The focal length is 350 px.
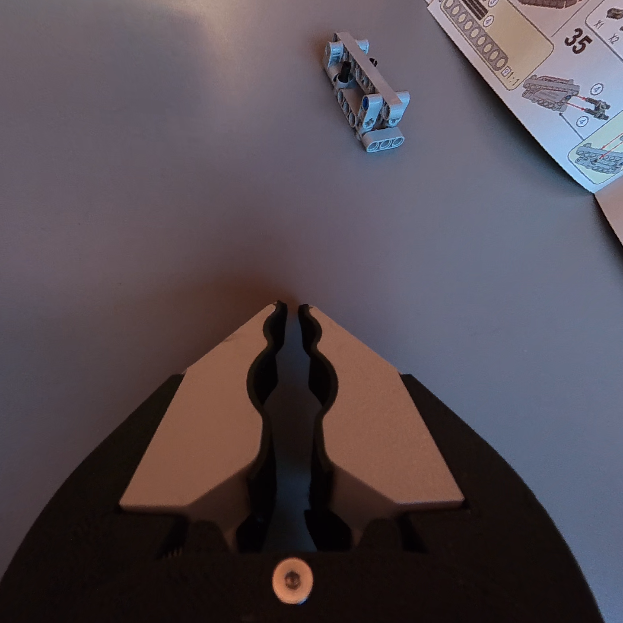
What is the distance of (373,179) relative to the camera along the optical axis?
0.642 ft

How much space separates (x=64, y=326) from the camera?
13.4 cm

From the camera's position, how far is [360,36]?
23.6cm

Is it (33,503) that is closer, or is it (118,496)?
(118,496)

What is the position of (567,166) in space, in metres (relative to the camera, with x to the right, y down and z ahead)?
(0.147, -0.082, 0.216)

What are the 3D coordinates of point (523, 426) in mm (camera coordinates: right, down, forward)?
(96, 54, 160)

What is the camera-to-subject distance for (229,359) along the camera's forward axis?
0.100 m

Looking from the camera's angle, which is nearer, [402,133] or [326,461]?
[326,461]

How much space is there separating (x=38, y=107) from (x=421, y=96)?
20.7 cm

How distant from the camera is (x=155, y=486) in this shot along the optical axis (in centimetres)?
6.3

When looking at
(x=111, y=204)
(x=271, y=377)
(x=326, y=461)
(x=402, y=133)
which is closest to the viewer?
(x=326, y=461)

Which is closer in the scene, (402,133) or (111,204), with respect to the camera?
(111,204)

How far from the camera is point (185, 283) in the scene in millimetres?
151

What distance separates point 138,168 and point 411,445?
16.9 centimetres

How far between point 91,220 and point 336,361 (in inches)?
5.05

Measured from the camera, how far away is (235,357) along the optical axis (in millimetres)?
101

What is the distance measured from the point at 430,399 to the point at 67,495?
0.267ft

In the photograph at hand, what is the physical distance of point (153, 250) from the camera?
0.154 metres

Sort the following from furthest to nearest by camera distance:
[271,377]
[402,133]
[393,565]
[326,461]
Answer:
[402,133] > [271,377] > [326,461] > [393,565]

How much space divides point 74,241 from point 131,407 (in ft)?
0.251

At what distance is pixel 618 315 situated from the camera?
0.195 m

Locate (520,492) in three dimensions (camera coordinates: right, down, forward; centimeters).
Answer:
(3.9, 3.5, 6.5)
